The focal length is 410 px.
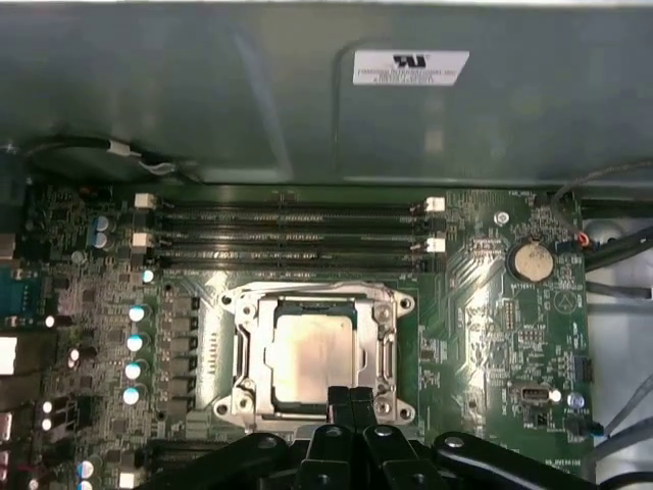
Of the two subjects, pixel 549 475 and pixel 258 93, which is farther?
pixel 258 93

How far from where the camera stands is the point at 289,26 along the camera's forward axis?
0.095 m

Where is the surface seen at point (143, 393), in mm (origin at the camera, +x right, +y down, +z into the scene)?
(-93, 74, 207)

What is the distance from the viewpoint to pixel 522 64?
0.109 meters

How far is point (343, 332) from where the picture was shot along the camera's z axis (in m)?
0.204

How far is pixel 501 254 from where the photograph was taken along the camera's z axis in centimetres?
21.6

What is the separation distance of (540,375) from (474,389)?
35mm

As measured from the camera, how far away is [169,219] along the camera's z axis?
8.48 inches

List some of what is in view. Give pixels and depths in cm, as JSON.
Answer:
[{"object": "cpu cover", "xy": [386, 351], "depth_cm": 20.4}, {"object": "coin cell battery", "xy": [532, 262], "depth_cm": 20.9}]

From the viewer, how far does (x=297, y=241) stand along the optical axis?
8.49 inches

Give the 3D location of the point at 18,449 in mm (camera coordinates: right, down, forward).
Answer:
(-151, 99, 198)

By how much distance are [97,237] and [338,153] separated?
13.3cm

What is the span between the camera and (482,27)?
0.094 metres

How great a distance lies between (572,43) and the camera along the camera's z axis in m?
0.100

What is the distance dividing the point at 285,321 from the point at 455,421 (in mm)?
101

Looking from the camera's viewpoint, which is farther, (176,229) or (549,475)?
(176,229)

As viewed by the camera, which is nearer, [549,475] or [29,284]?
[549,475]

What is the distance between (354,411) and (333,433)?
0.77 inches
